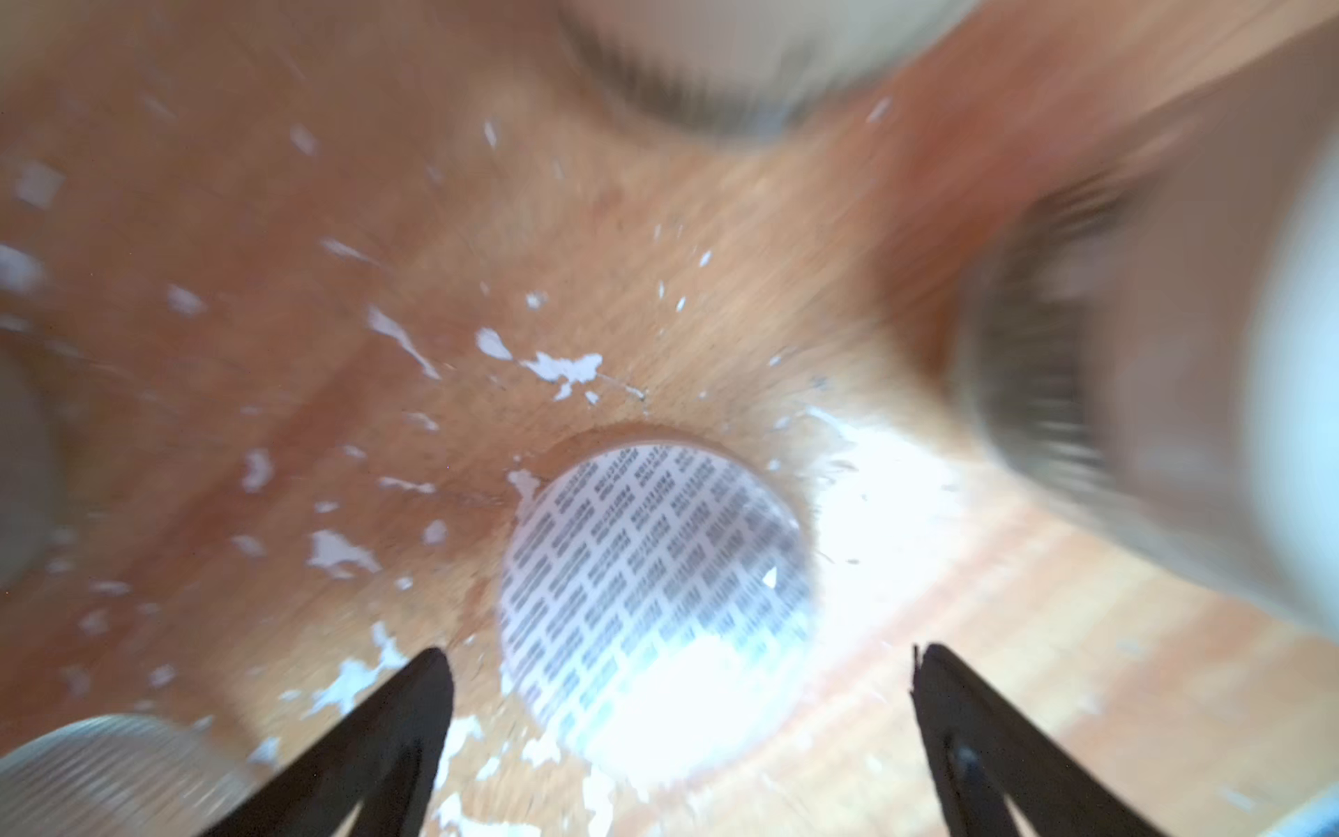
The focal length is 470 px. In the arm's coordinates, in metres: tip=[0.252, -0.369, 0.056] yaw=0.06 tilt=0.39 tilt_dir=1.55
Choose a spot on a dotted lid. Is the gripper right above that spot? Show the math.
Dotted lid: pixel (653, 579)
Going straight down, the gripper lands at: (674, 602)
Offset right in the image ≈ -0.005 m
Offset up in the image ≈ 0.006 m
Image right, in the arm's axes = (cos(yaw), sin(yaw)) = (cos(0.06), sin(0.06)) = (0.998, 0.060)
Image up, in the arm's axes = (-sin(yaw), cos(yaw)) = (-0.060, 0.998)
Move = offset right × image right + offset up × image up = -0.005 × (0.998, 0.060) + 0.006 × (-0.060, 0.998) = (-0.005, 0.006) m
Goal = tip + move = (0.252, -0.369) + (-0.005, 0.006) = (0.247, -0.363) m
Distance to move = √((-0.005)² + 0.006²) = 0.008 m
Lined up (within 0.02 m)? 0.008 < 0.02, so yes
